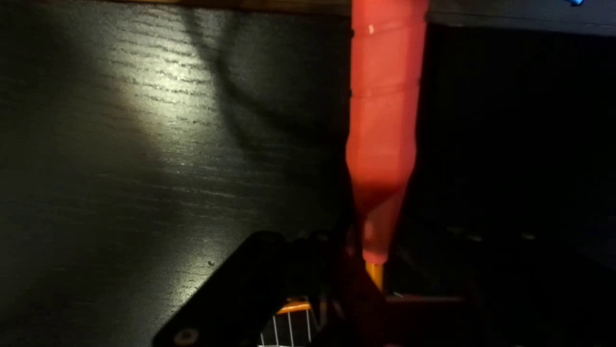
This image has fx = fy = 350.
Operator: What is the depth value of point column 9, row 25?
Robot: The z-distance from the camera to point column 9, row 25 is 16.2 cm.
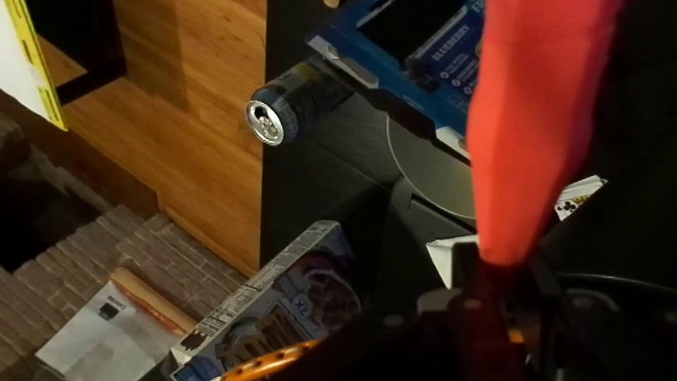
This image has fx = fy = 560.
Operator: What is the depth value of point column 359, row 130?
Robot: The z-distance from the camera to point column 359, row 130 is 76.2 cm.
